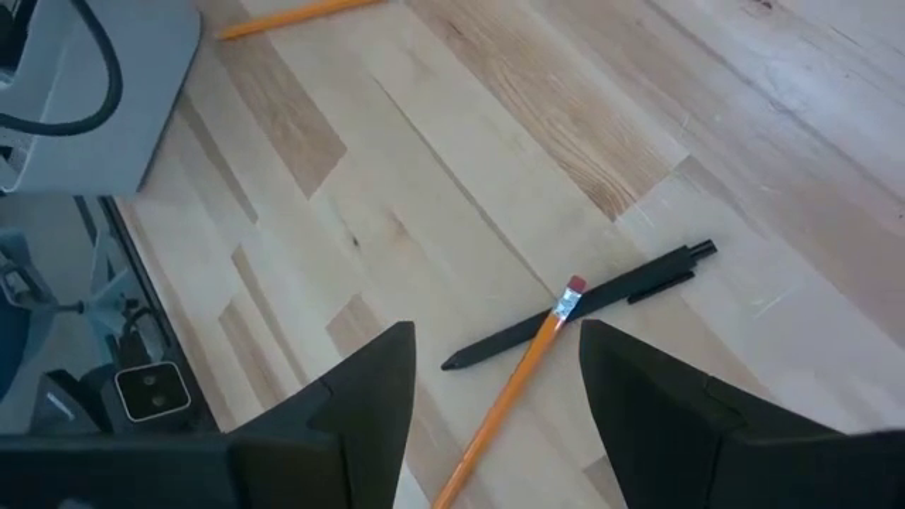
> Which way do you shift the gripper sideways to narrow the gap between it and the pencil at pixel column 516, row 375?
Right
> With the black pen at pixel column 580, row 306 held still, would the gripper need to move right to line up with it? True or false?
True
